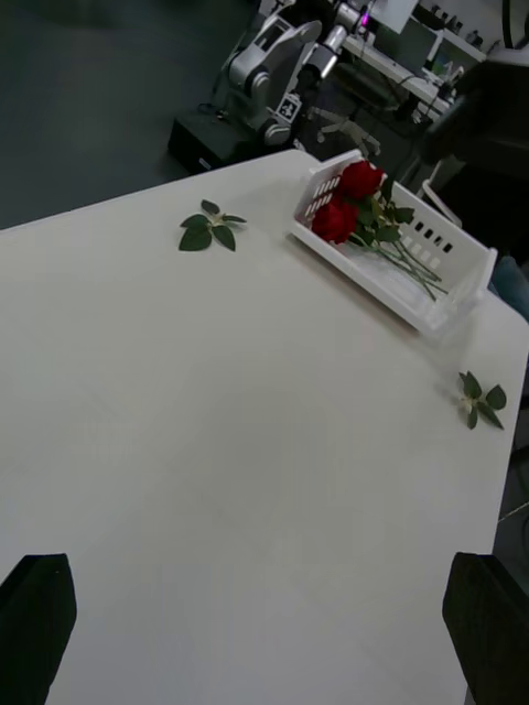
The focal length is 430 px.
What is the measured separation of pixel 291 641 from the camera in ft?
1.25

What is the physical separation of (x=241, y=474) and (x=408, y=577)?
21.4 cm

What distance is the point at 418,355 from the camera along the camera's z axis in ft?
2.42

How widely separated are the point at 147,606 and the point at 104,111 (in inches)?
105.46

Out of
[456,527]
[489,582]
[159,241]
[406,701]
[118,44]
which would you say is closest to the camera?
[489,582]

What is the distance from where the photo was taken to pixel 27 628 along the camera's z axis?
0.08 m

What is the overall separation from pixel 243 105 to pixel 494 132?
85.92 inches

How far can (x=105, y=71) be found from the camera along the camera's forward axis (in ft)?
8.88

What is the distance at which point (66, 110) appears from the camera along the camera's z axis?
7.380 ft

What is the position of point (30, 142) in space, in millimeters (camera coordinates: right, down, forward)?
(-1066, -970, 1968)

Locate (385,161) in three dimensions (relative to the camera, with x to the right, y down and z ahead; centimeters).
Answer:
(102.1, -159.4, 356.9)

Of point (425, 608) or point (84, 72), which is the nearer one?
point (425, 608)

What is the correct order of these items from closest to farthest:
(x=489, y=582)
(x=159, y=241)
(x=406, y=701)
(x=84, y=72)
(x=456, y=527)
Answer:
(x=489, y=582)
(x=406, y=701)
(x=456, y=527)
(x=159, y=241)
(x=84, y=72)

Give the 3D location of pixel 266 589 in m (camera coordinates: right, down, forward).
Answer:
(0.004, 0.221, 0.400)

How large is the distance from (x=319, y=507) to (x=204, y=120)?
2.37 metres

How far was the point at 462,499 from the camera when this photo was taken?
1.871ft

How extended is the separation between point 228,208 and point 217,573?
612mm

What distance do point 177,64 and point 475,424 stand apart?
359.2cm

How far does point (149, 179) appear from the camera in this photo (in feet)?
7.07

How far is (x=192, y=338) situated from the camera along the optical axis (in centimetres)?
55.8

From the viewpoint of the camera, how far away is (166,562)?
0.38m

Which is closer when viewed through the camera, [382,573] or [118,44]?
[382,573]

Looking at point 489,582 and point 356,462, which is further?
point 356,462
